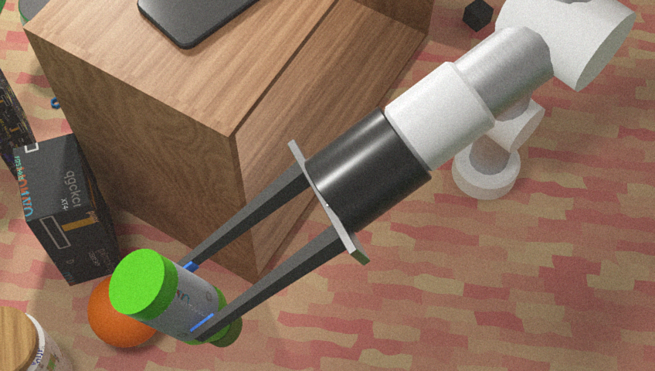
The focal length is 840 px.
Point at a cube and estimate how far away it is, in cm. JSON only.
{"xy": [477, 15], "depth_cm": 110.2}
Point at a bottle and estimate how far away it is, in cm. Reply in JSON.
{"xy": [167, 297], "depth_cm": 53.5}
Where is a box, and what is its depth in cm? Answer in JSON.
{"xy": [67, 209], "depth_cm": 80.7}
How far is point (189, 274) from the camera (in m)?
0.562
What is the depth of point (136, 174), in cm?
86.5
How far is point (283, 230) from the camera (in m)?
0.969
